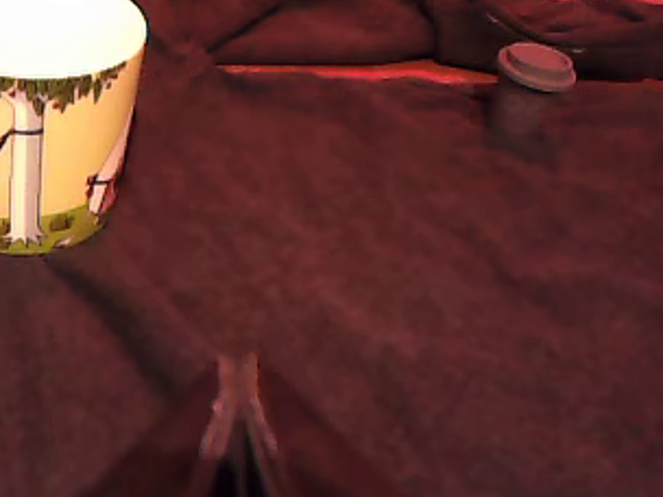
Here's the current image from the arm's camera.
Prompt: Tell me how far into the scene the yellow-green printed mug at (27,107) sits, measured from the camera.
Response: Roughly 30.6 cm from the viewpoint.

Prompt: Which is more close to camera, the point at (627,216) or the point at (116,9)?
Response: It's the point at (116,9).

Prompt: How much distance separates the camera from the dark brown fuzzy blanket at (408,273)?
Response: Close to 38.7 cm.

Prompt: What's the z-distance of the point at (546,144) from the camera?
Response: The point at (546,144) sits about 48.1 cm away.

Prompt: nearer the camera? the point at (55,173) or the point at (644,140)
Response: Should be the point at (55,173).

Prompt: Give the depth of the point at (404,138) relative to the camera.
Response: Roughly 46.0 cm from the viewpoint.

